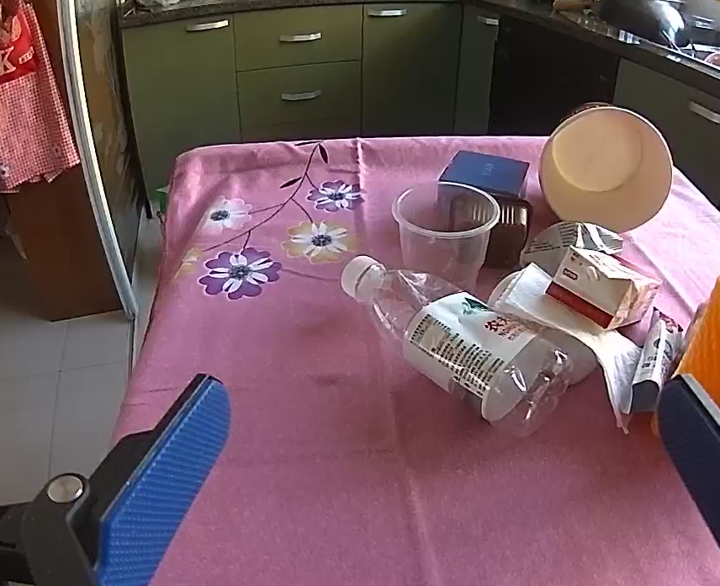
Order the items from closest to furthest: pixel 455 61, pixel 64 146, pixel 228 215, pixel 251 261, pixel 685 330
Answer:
pixel 685 330 < pixel 251 261 < pixel 228 215 < pixel 64 146 < pixel 455 61

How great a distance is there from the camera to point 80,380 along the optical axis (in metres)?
1.290

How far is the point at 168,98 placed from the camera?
1.670 metres

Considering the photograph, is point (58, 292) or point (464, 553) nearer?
point (464, 553)

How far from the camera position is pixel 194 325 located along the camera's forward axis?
396 mm

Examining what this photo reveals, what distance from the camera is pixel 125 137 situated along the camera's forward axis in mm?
1679

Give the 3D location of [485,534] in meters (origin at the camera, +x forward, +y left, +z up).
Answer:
(0.255, -0.063, -0.133)

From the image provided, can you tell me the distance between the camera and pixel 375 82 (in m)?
1.838

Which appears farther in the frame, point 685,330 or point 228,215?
point 228,215

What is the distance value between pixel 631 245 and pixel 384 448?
0.332 m

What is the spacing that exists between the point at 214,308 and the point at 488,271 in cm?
23.5

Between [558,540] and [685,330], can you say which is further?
[685,330]

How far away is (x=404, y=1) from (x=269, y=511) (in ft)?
6.043

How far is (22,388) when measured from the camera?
4.095ft

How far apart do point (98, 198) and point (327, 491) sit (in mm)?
1227

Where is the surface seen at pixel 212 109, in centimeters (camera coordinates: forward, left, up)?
(173.9, 55.2, 64.3)

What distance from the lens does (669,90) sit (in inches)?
36.95

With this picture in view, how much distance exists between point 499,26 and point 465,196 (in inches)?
56.96

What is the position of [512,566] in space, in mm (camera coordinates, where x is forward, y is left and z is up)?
(239, -74, -147)

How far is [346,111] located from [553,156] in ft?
4.996

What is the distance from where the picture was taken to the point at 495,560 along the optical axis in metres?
0.242

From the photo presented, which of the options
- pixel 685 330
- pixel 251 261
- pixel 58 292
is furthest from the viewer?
pixel 58 292

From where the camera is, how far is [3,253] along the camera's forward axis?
69.57 inches
